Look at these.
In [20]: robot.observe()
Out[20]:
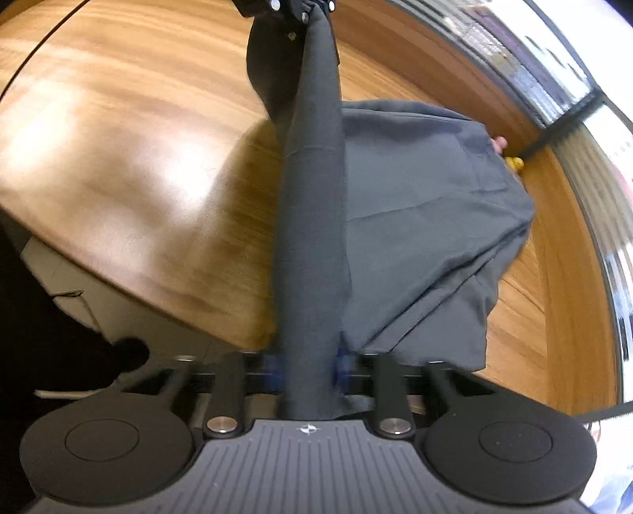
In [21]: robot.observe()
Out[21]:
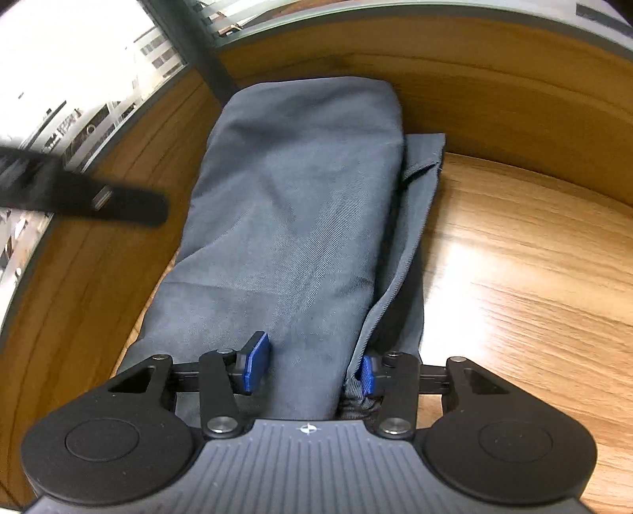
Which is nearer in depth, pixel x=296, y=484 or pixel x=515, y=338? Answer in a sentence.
Pixel x=296, y=484 is closer.
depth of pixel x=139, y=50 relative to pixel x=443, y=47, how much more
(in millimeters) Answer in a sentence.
It's 56 millimeters farther away.
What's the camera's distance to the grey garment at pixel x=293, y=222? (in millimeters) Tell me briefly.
149 millimeters.
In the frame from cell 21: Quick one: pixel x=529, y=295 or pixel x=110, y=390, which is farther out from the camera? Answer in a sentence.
Pixel x=529, y=295, it's more distant.
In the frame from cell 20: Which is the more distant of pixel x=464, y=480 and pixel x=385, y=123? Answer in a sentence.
I think pixel x=385, y=123.
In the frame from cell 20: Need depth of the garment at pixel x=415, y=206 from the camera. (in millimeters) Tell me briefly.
250 millimeters, roughly.
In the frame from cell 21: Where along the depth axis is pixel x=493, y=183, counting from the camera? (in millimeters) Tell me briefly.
Approximately 177 millimeters.
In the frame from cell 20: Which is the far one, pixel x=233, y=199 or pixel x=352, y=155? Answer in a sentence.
That would be pixel x=352, y=155.
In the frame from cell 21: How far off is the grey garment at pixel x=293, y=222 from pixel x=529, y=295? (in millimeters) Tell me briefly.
Around 148 millimeters.
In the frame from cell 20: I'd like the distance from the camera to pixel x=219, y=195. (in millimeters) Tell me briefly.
Looks like 202 millimeters.
